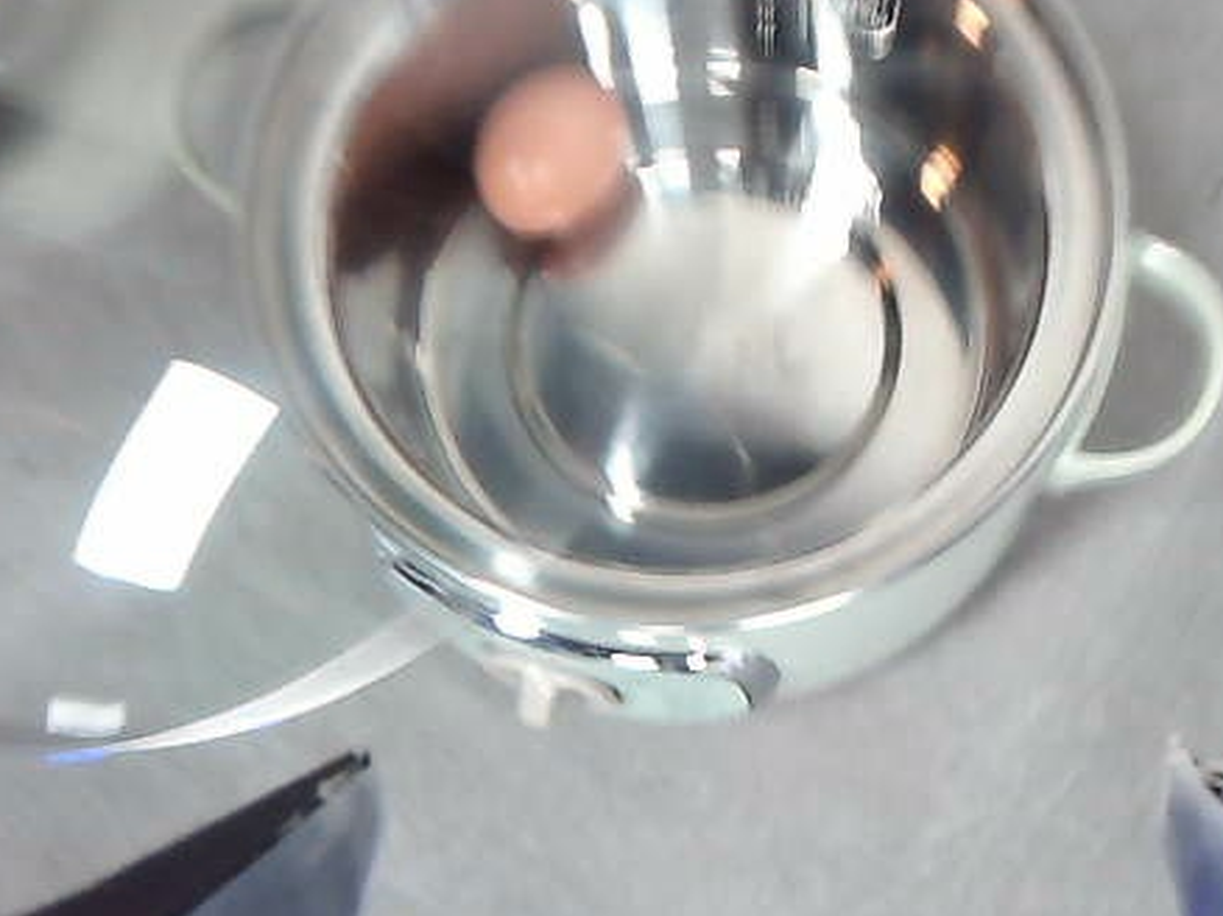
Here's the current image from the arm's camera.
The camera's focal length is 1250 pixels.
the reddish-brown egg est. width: 2.2 in
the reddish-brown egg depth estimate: 15.6 in
